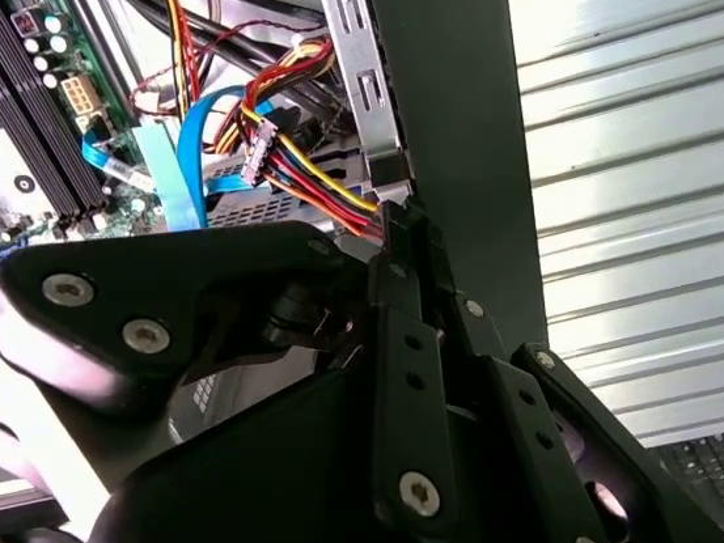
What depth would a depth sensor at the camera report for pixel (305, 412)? approx. 78 mm
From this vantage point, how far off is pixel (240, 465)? approx. 66 mm
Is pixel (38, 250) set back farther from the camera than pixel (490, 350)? no
